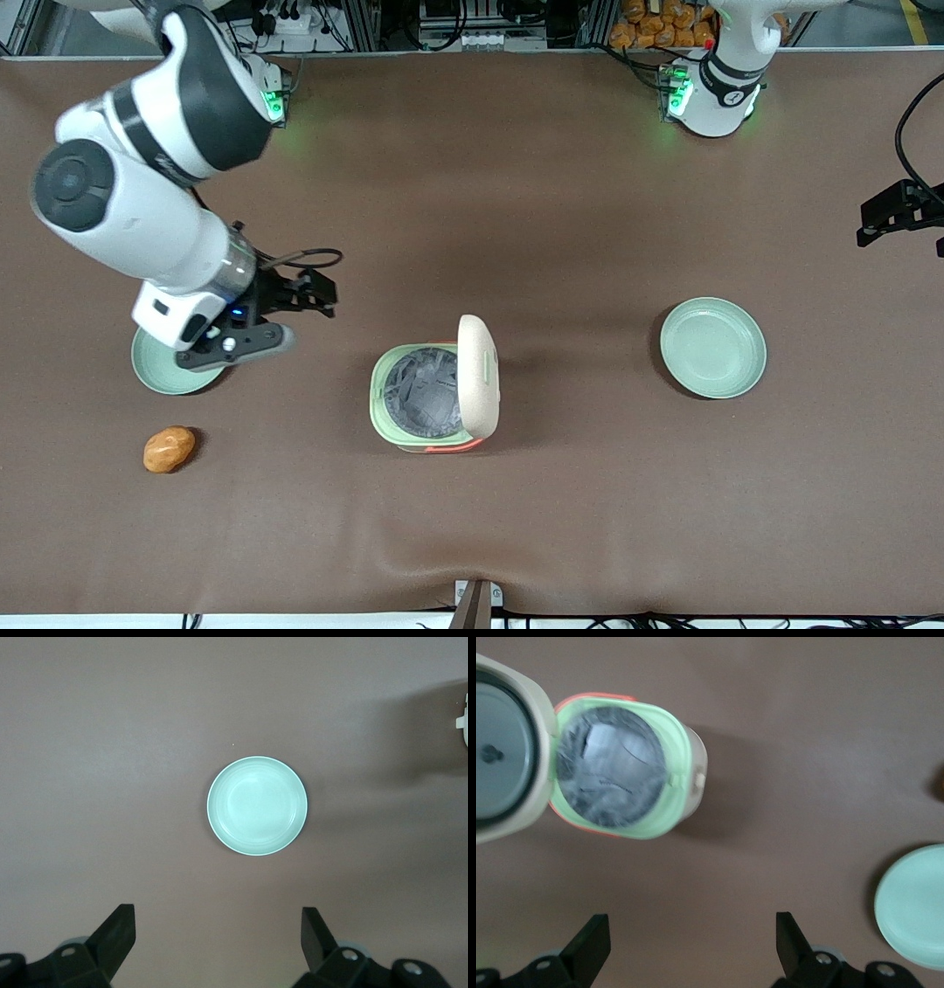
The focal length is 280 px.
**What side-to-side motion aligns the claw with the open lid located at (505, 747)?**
The left/right gap between the gripper fingers and the open lid located at (505, 747) measures 7.4 in to the left.

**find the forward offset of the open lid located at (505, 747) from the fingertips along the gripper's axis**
The fingertips would draw even with the open lid located at (505, 747) after a forward move of 4.9 in.

